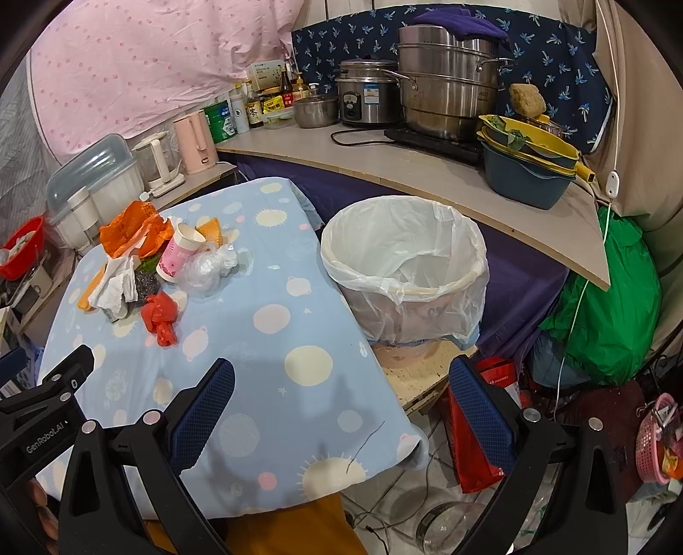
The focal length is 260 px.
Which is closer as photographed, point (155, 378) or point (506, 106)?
point (155, 378)

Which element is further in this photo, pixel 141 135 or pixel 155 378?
pixel 141 135

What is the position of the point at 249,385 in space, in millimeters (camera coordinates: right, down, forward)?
(-103, 109, 266)

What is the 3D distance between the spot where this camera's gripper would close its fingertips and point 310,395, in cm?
15.6

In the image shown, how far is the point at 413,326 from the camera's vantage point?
0.360 m

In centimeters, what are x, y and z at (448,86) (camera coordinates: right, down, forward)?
(24.4, -46.5, 44.7)

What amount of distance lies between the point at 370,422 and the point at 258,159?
0.935 meters

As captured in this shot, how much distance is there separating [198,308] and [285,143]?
2.087ft

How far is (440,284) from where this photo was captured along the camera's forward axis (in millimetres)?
496

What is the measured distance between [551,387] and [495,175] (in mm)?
703

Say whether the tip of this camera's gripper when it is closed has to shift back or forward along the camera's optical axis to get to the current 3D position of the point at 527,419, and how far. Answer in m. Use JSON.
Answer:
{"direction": "back", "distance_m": 0.069}

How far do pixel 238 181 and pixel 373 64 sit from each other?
0.633 metres

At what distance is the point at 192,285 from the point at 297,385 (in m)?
0.208

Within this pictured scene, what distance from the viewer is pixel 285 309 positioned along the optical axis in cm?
34.0

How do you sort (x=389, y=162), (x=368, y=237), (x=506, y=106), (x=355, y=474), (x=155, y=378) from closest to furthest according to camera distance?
(x=355, y=474) < (x=155, y=378) < (x=368, y=237) < (x=389, y=162) < (x=506, y=106)

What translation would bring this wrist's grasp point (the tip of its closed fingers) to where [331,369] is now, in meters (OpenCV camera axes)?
(-0.015, 0.054, 0.154)

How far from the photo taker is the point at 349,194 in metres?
0.705

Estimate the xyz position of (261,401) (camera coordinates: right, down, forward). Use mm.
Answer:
(-87, 121, 255)

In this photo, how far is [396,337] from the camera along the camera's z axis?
15.17 inches

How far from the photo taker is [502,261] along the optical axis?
0.522 meters

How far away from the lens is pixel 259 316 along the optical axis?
0.332 meters

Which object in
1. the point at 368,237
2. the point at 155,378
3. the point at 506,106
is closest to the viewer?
the point at 155,378

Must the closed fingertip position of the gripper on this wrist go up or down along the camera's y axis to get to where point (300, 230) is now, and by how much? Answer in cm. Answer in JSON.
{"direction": "up", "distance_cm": 13.7}

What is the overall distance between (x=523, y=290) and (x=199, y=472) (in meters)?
0.683

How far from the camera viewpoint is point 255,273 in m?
0.387

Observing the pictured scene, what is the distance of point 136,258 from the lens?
334mm

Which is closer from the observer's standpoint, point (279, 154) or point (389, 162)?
point (389, 162)
